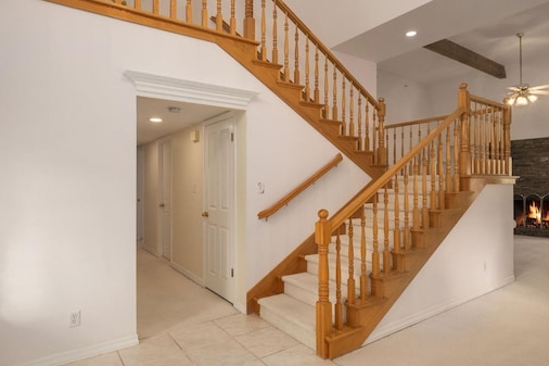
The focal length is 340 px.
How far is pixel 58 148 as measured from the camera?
2.62 metres

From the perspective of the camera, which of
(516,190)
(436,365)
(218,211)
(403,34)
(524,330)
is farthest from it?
(516,190)

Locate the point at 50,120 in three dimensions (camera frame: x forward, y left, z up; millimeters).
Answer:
(2598, 1665, 470)

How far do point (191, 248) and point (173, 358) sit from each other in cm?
227

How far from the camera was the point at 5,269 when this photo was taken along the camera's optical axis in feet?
8.06

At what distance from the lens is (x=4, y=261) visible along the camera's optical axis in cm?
246

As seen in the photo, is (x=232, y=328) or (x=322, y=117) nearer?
(x=232, y=328)

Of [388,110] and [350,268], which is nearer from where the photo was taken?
[350,268]

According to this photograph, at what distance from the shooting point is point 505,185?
174 inches

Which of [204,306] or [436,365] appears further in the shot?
[204,306]

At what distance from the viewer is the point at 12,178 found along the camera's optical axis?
2483 mm

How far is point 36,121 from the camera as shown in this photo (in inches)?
101

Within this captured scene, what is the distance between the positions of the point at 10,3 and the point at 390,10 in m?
4.01

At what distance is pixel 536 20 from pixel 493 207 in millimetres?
4293

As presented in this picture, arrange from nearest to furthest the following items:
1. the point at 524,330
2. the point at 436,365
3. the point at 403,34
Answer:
the point at 436,365, the point at 524,330, the point at 403,34

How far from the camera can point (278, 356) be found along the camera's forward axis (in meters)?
2.68

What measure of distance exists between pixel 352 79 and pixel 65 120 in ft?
11.0

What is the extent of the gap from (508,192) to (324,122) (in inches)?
108

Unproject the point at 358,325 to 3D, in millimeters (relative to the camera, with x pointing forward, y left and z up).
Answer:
(2810, -700, -1179)

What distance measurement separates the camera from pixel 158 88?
9.82 feet

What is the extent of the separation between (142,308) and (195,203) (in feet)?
4.97

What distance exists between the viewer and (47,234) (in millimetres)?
2586

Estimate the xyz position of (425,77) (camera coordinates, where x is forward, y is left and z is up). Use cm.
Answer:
(942, -428, 297)
